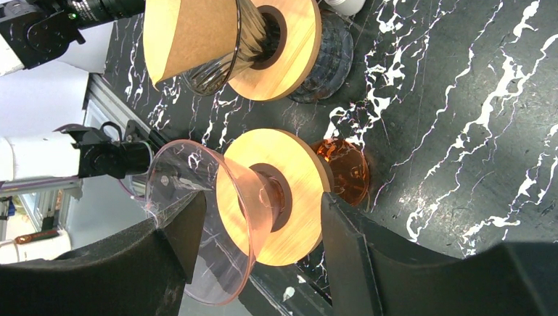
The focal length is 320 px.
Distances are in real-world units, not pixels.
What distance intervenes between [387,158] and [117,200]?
0.625m

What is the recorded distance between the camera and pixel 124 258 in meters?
0.071

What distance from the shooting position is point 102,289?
6.0cm

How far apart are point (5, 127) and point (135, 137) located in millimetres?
298

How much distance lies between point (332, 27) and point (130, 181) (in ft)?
1.782

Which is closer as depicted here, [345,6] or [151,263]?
[151,263]

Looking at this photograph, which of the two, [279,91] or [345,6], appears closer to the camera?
[279,91]

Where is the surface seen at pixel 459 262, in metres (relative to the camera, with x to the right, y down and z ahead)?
(0.024, 0.014, 0.042)

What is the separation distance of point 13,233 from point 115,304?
4.958ft

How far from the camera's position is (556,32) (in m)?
0.260

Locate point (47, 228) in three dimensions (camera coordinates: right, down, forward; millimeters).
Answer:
(-723, 221, 965)

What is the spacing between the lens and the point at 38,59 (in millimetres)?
376

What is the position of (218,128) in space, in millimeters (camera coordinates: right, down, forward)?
(-97, -47, 505)

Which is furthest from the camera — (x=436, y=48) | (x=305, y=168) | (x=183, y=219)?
(x=436, y=48)

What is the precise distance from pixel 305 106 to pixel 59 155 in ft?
1.240

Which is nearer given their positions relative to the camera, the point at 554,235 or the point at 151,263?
the point at 151,263

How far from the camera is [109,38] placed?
0.698m

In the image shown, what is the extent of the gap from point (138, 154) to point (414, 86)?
1.554 ft

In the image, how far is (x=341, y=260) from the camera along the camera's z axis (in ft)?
0.333

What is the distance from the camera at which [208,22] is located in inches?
8.92

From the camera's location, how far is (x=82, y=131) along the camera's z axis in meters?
0.517

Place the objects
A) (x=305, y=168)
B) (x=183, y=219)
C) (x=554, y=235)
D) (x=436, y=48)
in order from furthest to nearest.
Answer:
(x=436, y=48) > (x=554, y=235) > (x=305, y=168) > (x=183, y=219)

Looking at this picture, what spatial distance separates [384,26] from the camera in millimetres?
341
